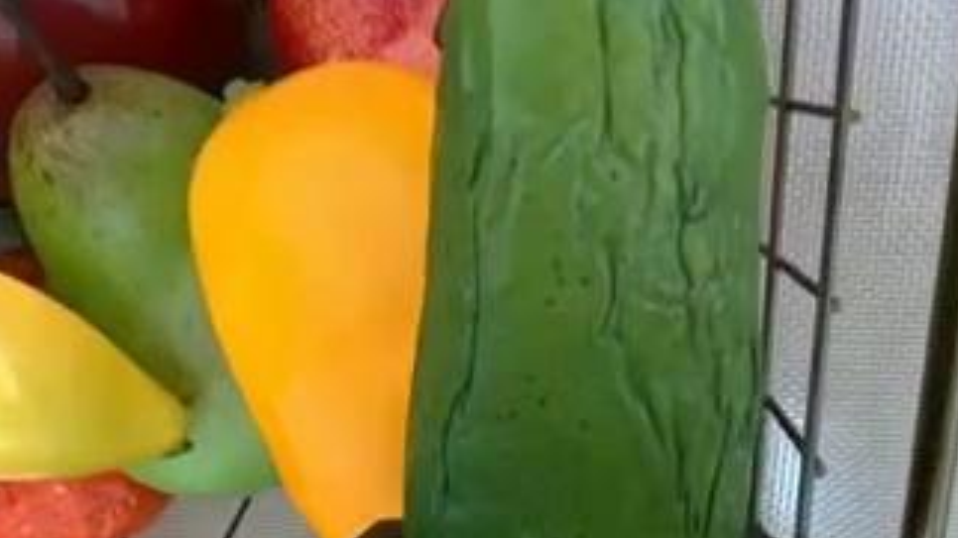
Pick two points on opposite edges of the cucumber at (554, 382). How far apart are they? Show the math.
Physical size ≈ 3.0 cm
Edge pixels: (418, 373), (757, 397)
Apparent size = √((757 - 418)² + (397 - 373)²) = 340 px
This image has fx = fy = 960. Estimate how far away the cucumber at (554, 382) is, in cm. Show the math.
Distance = focal length · physical size / apparent size = 960 · 3.0 / 340 = 8.5 cm
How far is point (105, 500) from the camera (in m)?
0.217
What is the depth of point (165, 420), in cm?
15.7
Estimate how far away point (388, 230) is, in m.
0.125
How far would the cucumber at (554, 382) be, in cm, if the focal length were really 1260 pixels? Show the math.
Distance = focal length · physical size / apparent size = 1260 · 3.0 / 340 = 11.1 cm
